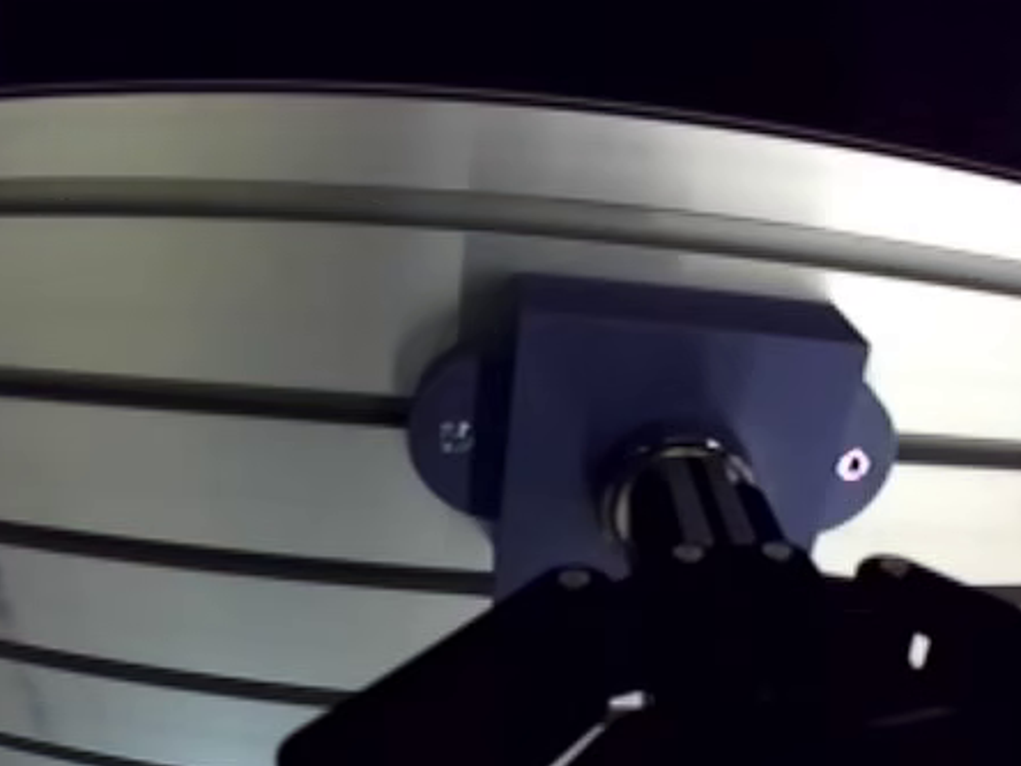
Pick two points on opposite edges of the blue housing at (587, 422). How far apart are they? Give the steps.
Real size ≈ 10.3 cm
Edge pixels: (411, 453), (862, 376)
Apparent size = sqrt((862 - 411)^2 + (453 - 376)^2) = 458 px
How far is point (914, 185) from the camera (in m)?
0.19
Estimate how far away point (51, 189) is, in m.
0.18
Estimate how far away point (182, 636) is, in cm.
24.2
